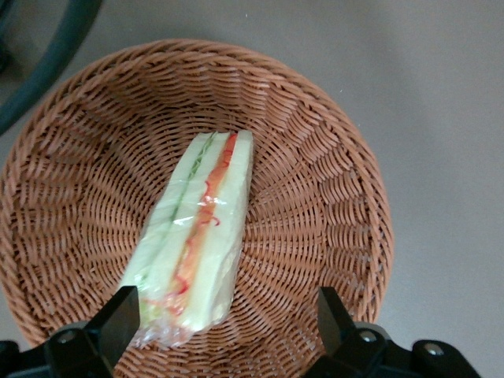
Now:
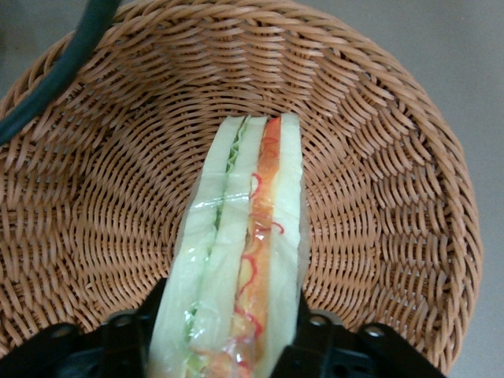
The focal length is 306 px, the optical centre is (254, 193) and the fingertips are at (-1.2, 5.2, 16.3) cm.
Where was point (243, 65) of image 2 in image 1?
[211, 93]
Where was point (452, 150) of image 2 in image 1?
[367, 159]
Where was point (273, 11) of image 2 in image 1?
[228, 56]
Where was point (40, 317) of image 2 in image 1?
[54, 294]
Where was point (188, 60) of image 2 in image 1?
[167, 89]
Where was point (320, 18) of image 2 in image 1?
[264, 60]
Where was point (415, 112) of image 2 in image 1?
[337, 130]
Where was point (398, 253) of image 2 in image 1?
[337, 240]
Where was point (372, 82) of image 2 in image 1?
[306, 107]
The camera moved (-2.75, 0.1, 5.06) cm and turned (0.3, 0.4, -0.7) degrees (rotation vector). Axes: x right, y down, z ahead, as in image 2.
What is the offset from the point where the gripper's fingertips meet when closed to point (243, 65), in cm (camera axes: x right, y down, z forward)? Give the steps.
Same point in image 1: (211, 93)
Lens distortion: small
Without the rotation = (211, 93) rotated by (-0.3, -0.4, 0.7) degrees = (210, 94)
Parallax in x = 210 - 243 = -33 px
Pixels from centre = 210 - 254 = -44 px
Depth = (focal length × move right - pixels from centre × move ahead) / parallax = (306 × (-2.75) - (-44) × 5.06) / (-33) = (-841.5 - (-222.64)) / (-33) = -618.86 / (-33) = 18.8 cm
Right of the camera = (x - centre x) × depth / focal length = (243 - 254) × 18.8 / 306 = -0.7 cm
Down from the camera = (y - centre y) × depth / focal length = (65 - 193) × 18.8 / 306 = -7.9 cm
From the fingertips = (right, down, depth) - fingertips = (-0.7, -7.9, 18.8) - (-1.2, 5.2, 16.3) = (0.5, -13.1, 2.5) cm
Between the fingers? no
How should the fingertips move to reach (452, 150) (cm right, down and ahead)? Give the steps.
Same point in image 1: (367, 159)
Lens distortion: small
Without the rotation = (367, 159) rotated by (-0.3, -0.4, 0.7) degrees = (365, 162)
Parallax in x = 365 - 452 = -87 px
Pixels from centre = 365 - 254 = 111 px
Depth = (focal length × move right - pixels from centre × move ahead) / parallax = (306 × (-2.75) - 111 × 5.06) / (-87) = (-841.5 - 561.66) / (-87) = -1403.16 / (-87) = 16.1 cm
Right of the camera = (x - centre x) × depth / focal length = (452 - 254) × 16.1 / 306 = 10.4 cm
Down from the camera = (y - centre y) × depth / focal length = (150 - 193) × 16.1 / 306 = -2.3 cm
From the fingertips = (right, down, depth) - fingertips = (10.4, -2.3, 16.1) - (-1.2, 5.2, 16.3) = (11.6, -7.5, -0.2) cm
Between the fingers? no
